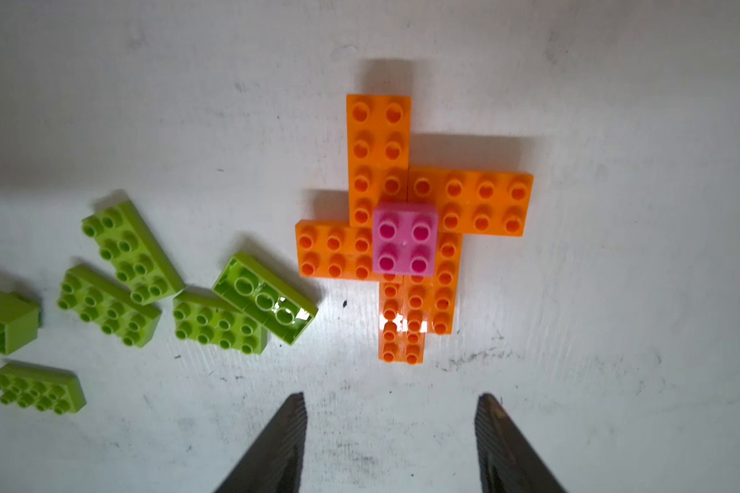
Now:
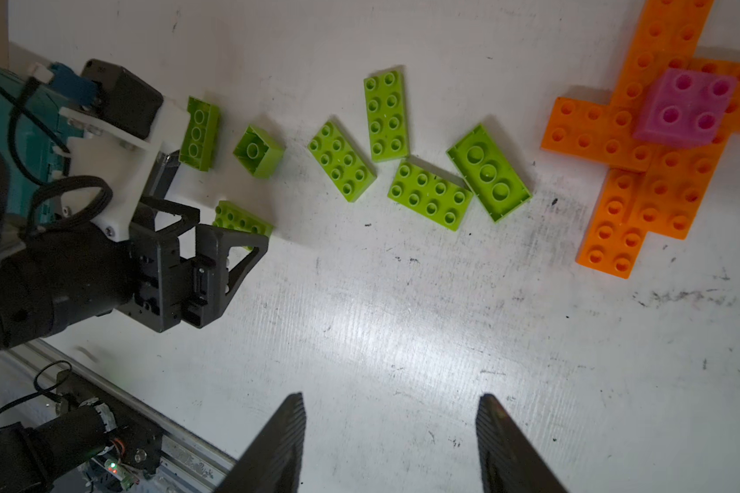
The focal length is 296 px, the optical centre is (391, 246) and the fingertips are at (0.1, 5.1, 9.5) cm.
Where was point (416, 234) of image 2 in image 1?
[229, 356]
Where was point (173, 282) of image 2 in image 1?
out of view
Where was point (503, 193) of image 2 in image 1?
[288, 316]
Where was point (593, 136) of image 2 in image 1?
[341, 264]
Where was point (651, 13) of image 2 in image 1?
[353, 131]
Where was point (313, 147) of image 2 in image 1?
[66, 306]
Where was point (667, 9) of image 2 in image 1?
[366, 126]
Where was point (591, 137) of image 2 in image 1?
[339, 266]
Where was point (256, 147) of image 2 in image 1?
out of view
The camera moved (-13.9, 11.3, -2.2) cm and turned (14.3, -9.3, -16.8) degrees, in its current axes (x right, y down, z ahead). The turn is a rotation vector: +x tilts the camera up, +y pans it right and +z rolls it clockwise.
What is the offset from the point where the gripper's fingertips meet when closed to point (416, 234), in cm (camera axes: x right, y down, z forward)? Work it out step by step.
In image 1: (229, 356)
Lens distortion: small
With the camera's turn undone = (229, 356) rotated by (-14.3, 9.3, 16.8) degrees = (238, 386)
Disparity in x = 238 - 416 = -178 px
Pixels from centre = 238 - 391 = -153 px
Depth = (focal length * move right - pixels from centre * move ahead) / disparity = (296 * (-13.9) - (-153) * (-2.2)) / (-178) = (-4114.4 - 336.6) / (-178) = -4451 / (-178) = 25.0 cm
Right of the camera = (x - centre x) * depth / focal length = (416 - 391) * 25.0 / 296 = 2.1 cm
Down from the camera = (y - centre y) * depth / focal length = (234 - 246) * 25.0 / 296 = -1.0 cm
Offset = (right, down, depth) - fingertips = (2.1, -1.0, 25.0) - (0.1, 5.1, 9.5) = (2.0, -6.1, 15.5) cm
Would closing now pinch that exact spot? no
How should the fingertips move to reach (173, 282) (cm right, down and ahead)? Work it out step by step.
In image 1: out of view, so can't triangulate
Estimated depth ~ 21.6 cm
Right of the camera ~ -16.0 cm
Down from the camera ~ 2.5 cm
Offset = (right, down, depth) - fingertips = (-16.0, 2.5, 21.6) - (0.1, 5.1, 9.5) = (-16.1, -2.6, 12.1) cm
Would closing now pinch that exact spot? no
